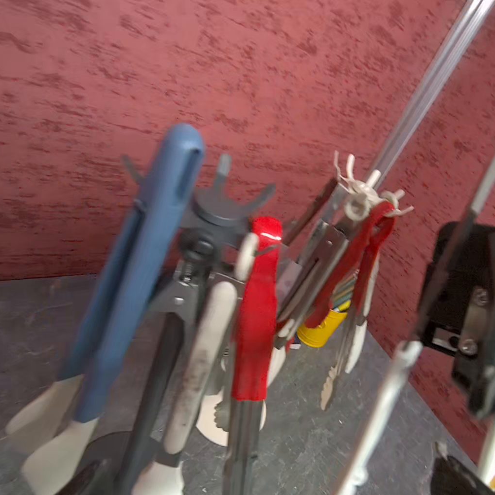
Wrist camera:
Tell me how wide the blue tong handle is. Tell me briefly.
For the blue tong handle, the width is 2.7 centimetres.

